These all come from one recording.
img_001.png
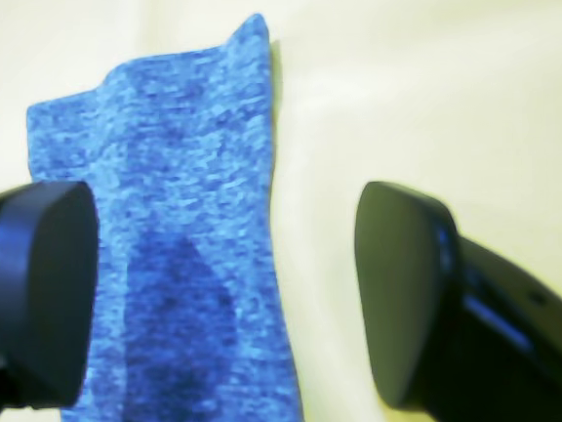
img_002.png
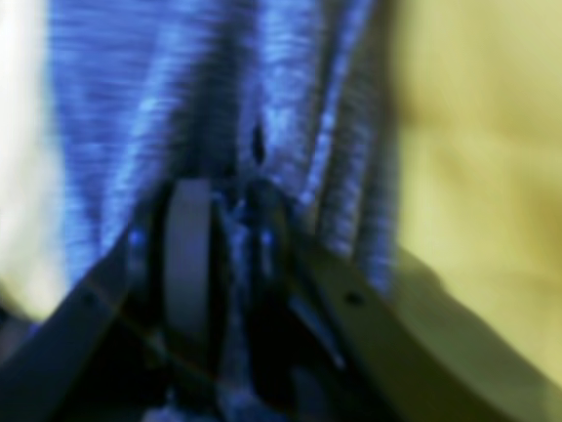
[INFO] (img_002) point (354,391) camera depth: 69mm.
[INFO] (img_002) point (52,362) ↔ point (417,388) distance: 47mm.
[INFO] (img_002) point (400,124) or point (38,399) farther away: Point (400,124).
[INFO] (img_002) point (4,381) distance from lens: 64mm.
